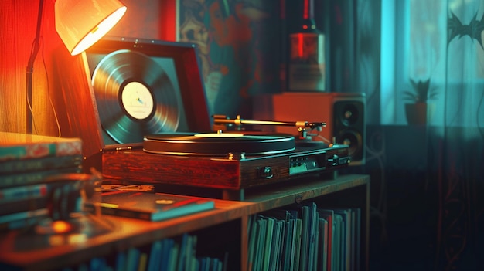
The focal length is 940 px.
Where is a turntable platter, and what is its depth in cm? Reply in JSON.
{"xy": [217, 143], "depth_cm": 172.7}
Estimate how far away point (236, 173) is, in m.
1.677
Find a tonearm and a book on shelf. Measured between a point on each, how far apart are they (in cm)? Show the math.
Tonearm: at (240, 122), depth ≈ 201.2 cm
Book on shelf: at (151, 204), depth ≈ 159.2 cm
Offset in the image plane ≈ 20.8 cm
Depth offset = 201.2 − 159.2 = 42.0 cm
Straight-line distance = √(offset in the image plane² + depth offset²) = √(20.8² + 42.0²) = 46.9 cm
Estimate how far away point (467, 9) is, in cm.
221.8
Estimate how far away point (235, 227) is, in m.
1.678
